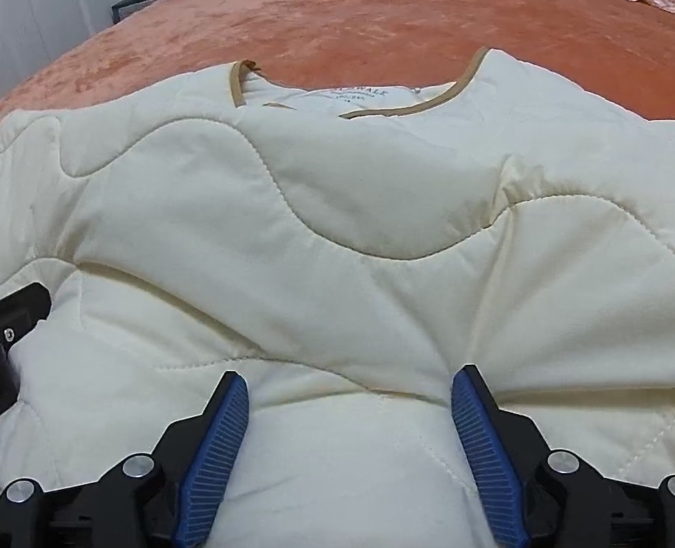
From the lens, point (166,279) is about 129 millimetres away.
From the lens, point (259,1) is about 624 millimetres away.
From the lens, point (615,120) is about 174 millimetres away.
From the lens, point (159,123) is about 141 millimetres away.
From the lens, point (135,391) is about 112 millimetres away.
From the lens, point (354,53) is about 350 millimetres away.
